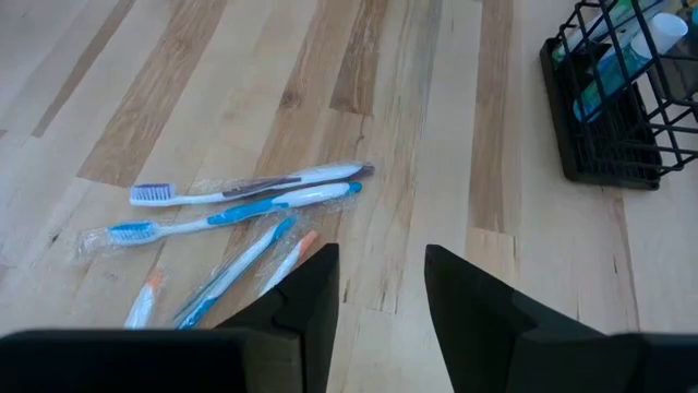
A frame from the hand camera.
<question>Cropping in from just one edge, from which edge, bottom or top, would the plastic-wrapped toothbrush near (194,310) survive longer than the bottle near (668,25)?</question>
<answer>Top</answer>
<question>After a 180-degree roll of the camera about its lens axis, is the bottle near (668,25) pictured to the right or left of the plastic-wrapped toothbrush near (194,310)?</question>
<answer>Left</answer>
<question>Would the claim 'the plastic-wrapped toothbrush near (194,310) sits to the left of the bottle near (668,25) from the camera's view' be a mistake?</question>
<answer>No</answer>
